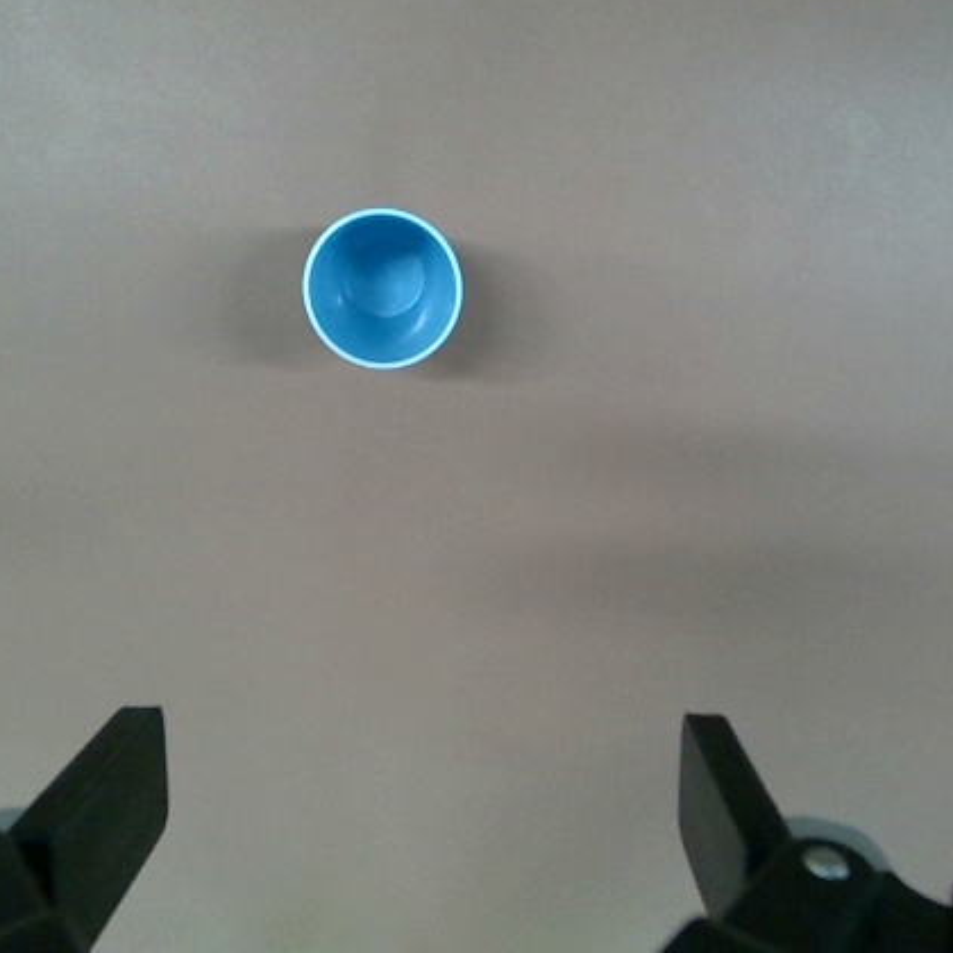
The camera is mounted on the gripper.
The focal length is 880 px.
the light-blue cup near (x=380, y=277) forward offset from fingertips along the gripper's axis: 38.6 cm.
left/right shift for the light-blue cup near (x=380, y=277): 5.2 cm left.
